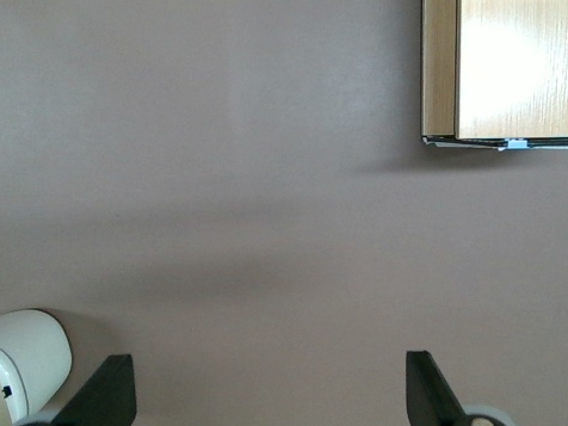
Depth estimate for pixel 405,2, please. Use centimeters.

Looks like 57.6 centimeters.

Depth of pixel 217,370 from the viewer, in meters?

The camera is 0.676 meters from pixel 217,370.

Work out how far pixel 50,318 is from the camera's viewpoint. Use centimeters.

The camera is 66.3 centimeters from pixel 50,318.

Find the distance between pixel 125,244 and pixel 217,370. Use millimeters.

Best guess: 223 millimeters.

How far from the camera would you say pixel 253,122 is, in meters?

Pixel 253,122 sits about 0.613 meters away.

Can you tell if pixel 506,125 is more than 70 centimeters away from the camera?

No

